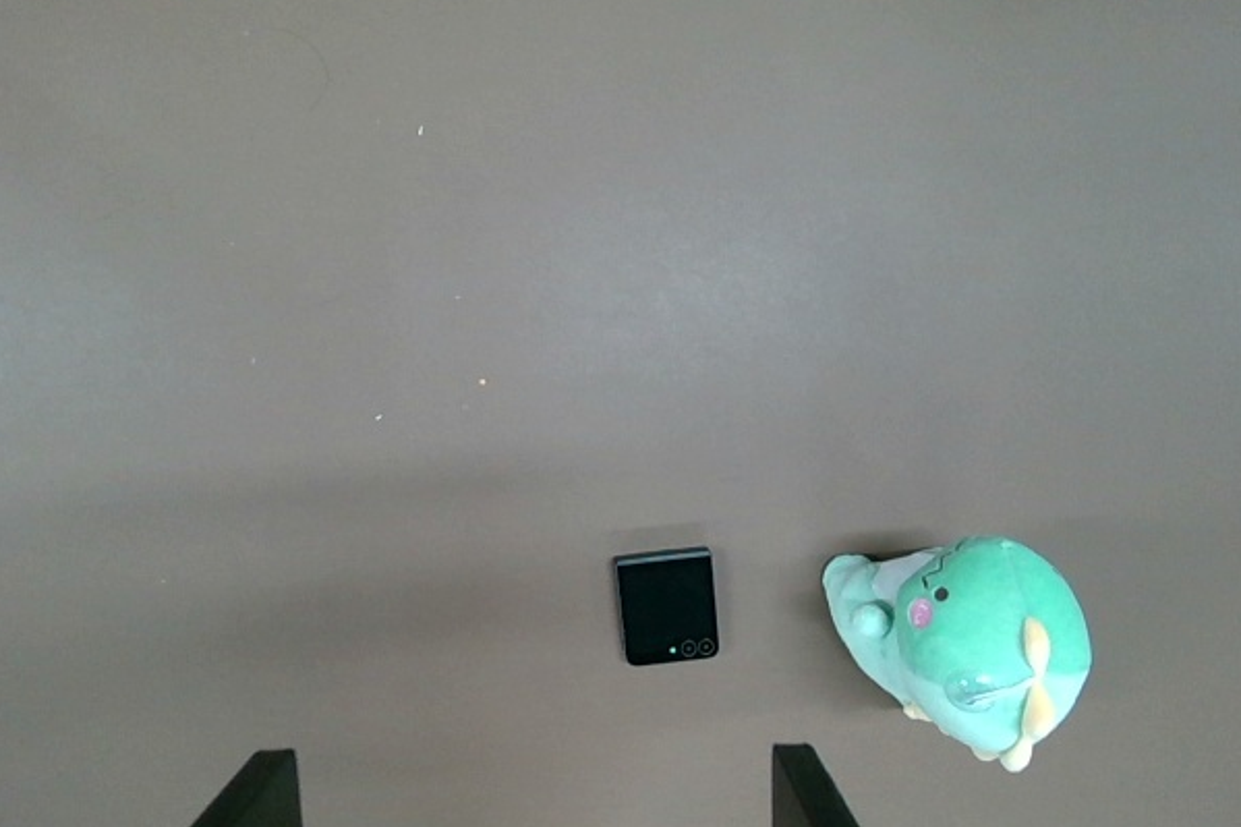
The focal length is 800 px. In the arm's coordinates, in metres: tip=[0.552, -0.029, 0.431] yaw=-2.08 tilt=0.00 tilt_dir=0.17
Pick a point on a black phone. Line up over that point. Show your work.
Black phone: pixel (664, 589)
Spot straight below the gripper: (570, 484)
Offset right in the picture ≈ 0.068 m
Offset up in the picture ≈ -0.078 m
Picture right, in the arm's axes = (cos(yaw), sin(yaw)) = (cos(-2.08), sin(-2.08)) = (-0.487, -0.873)
Picture up, in the arm's axes = (-sin(yaw), cos(yaw)) = (0.873, -0.487)
Move = offset right × picture right + offset up × picture up = 0.068 × (-0.487, -0.873) + (-0.078) × (0.873, -0.487) = (-0.101, -0.021) m
Goal = tip + move = (0.552, -0.029) + (-0.101, -0.021) = (0.451, -0.050) m
Distance to move = √((-0.101)² + (-0.021)²) = 0.103 m
Already lined up (within 0.02 m)? 0.103 ≥ 0.02, so no
